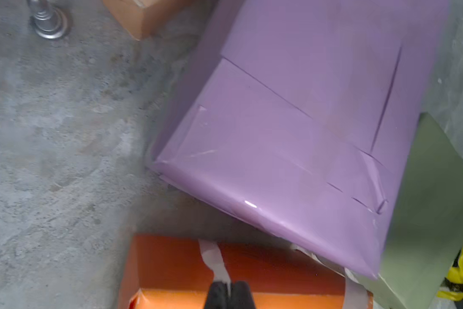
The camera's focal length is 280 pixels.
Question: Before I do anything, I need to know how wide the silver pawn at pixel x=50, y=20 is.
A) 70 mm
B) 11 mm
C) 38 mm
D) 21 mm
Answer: C

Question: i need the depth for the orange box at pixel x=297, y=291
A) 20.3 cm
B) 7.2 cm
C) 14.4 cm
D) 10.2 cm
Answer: A

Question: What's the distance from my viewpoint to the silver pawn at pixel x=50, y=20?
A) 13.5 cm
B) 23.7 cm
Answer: B

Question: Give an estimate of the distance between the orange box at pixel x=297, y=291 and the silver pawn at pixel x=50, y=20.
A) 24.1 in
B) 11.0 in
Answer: B

